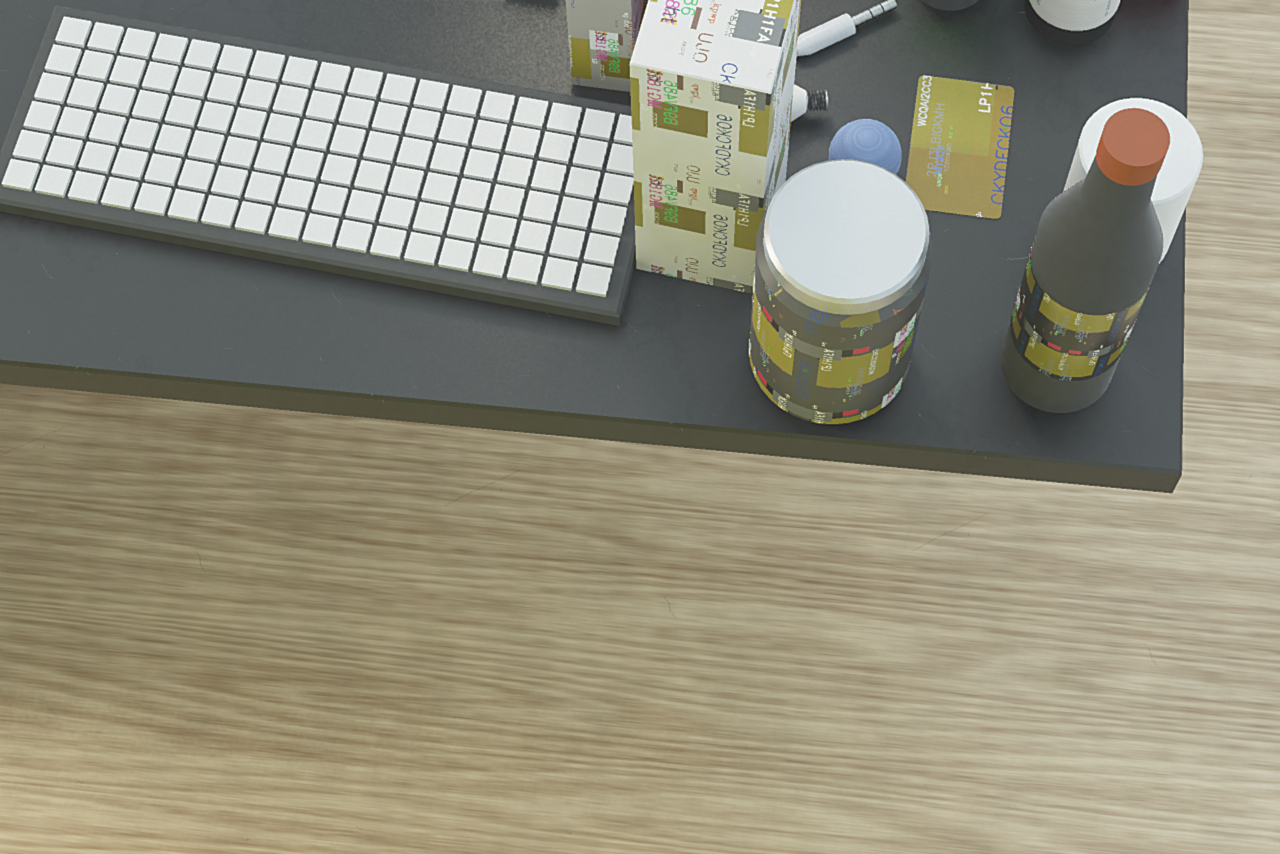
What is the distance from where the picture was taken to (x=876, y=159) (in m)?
1.232

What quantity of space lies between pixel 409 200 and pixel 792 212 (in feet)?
0.814

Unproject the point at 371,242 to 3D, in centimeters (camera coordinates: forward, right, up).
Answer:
(124.1, -14.6, 10.0)

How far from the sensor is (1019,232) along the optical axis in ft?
4.112

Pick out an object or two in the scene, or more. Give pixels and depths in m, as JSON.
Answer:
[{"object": "plug", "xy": [839, 28], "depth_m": 1.294}, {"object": "card", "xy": [960, 146], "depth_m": 1.275}]

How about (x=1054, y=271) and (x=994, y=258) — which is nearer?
(x=1054, y=271)

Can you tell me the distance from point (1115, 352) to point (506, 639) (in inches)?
33.39

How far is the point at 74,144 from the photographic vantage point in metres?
1.265

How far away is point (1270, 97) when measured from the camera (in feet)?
6.887

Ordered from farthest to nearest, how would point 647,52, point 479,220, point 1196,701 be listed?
point 1196,701 → point 479,220 → point 647,52

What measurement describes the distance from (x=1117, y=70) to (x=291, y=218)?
0.471 m

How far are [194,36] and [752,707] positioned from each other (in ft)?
2.653

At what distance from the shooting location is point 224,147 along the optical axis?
126.6 centimetres

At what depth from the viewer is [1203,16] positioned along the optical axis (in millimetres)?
2136

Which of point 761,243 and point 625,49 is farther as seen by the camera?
point 625,49

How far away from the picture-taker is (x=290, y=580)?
192.3 centimetres

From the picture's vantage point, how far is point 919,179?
49.86 inches

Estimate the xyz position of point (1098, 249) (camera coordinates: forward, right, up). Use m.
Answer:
(1.064, 0.213, 0.083)
